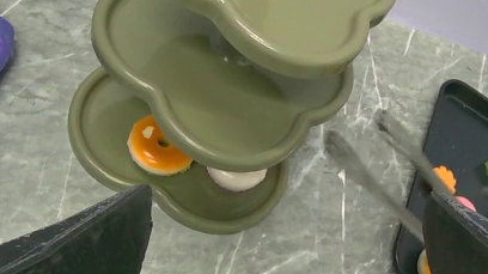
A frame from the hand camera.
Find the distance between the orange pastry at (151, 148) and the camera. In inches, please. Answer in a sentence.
The depth is 19.0 inches.
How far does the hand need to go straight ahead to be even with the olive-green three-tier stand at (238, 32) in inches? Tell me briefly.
Roughly 6.2 inches.
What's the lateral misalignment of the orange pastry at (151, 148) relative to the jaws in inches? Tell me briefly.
For the orange pastry at (151, 148): 6.1 inches to the left.
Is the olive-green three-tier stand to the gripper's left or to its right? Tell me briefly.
left
